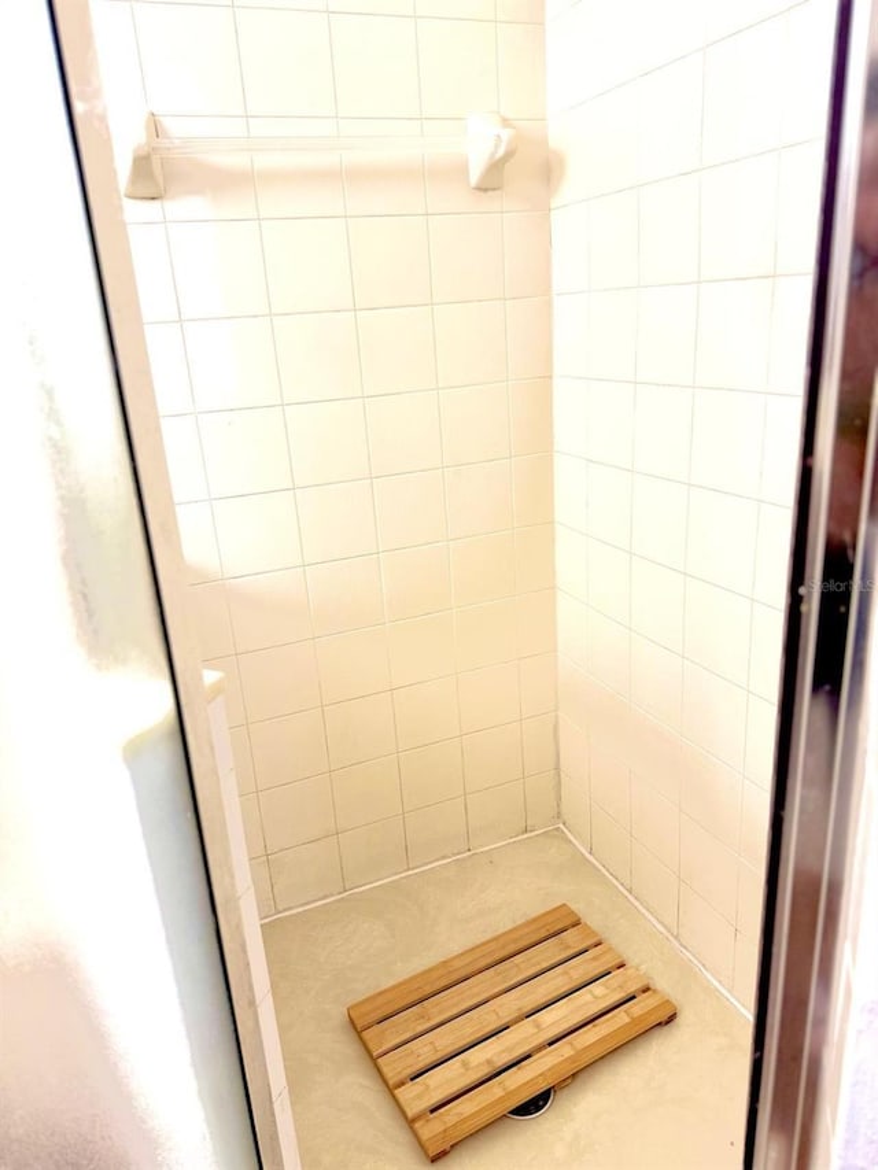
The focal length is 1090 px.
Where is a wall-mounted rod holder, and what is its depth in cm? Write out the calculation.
Pixel: (473, 146)
Edges: (133, 157), (515, 146)
Size in pixels = √((515 − 133)² + (157 − 146)²) = 382 px
True size ≈ 68.8 cm
Depth = focal length × true size / size in pixels = 1090 × 68.8 / 382 = 196.3 cm
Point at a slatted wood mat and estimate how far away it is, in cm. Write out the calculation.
Pixel: (504, 1023)
Edges: (383, 1076), (633, 969)
Size in pixels = √((633 − 383)² + (1076 − 969)²) = 272 px
True size ≈ 49.0 cm
Depth = focal length × true size / size in pixels = 1090 × 49.0 / 272 = 196.4 cm
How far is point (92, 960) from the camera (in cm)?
96.9
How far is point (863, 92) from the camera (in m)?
0.890
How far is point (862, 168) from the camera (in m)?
0.899
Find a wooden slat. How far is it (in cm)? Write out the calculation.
Pixel: (538, 1073)
Edges: (420, 1141), (667, 999)
Size in pixels = √((667 − 420)² + (1141 − 999)²) = 285 px
True size ≈ 48.4 cm
Depth = focal length × true size / size in pixels = 1090 × 48.4 / 285 = 185.1 cm
